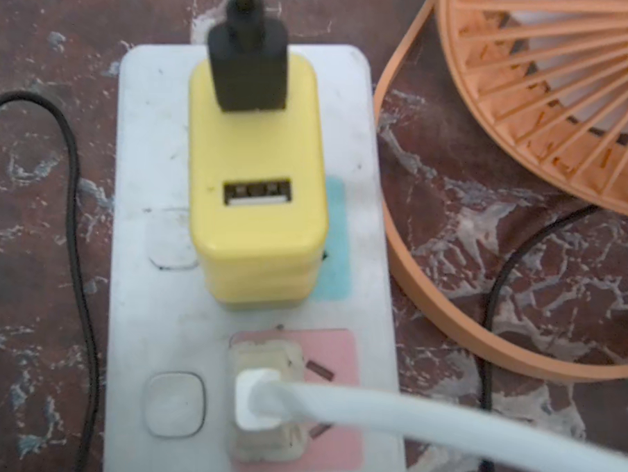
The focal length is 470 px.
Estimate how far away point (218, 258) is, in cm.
8.7
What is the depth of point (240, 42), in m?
0.07
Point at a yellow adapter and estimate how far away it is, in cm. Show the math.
Pixel: (256, 151)
Opposite edges: (190, 186), (324, 176)
Size in pixels = √((324 - 190)² + (186 - 176)²) = 134 px
Physical size ≈ 2.5 cm
Distance = focal length · physical size / size in pixels = 470 · 2.5 / 134 = 8.8 cm
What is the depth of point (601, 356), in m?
0.16
